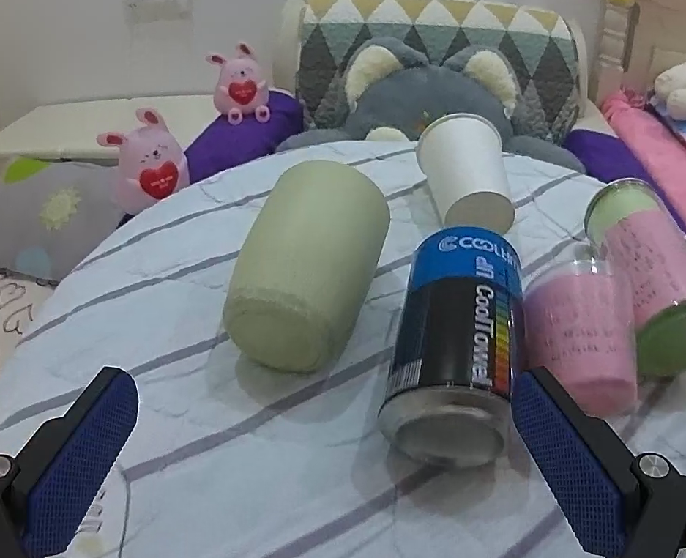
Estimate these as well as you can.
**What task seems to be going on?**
A gripper seems to be about to pick up one of the cylindrical containers on the striped cloth.

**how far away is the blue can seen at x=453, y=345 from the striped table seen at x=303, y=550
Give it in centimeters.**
Approximately 10.7 cm.

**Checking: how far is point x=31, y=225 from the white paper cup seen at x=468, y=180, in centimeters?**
Approximately 100.6 cm.

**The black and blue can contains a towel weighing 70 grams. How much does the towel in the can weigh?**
The towel in the can weighs 70 grams.

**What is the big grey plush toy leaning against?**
A quilted, diamond-patterned backrest

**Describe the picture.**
An open gripper faces a green cylinder, a white cup, a black and blue can and pink and green containers on a striped white cloth, with pink bunny figures and a grey plush toy behind.

